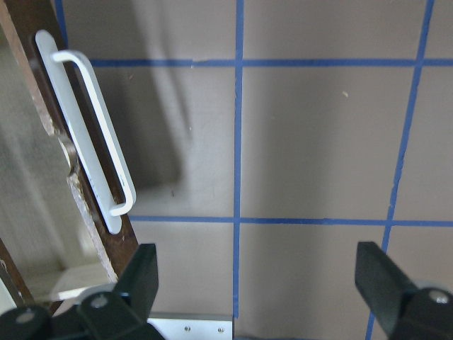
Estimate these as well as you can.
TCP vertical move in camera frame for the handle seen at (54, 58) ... Up.
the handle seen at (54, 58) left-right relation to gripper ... Left.
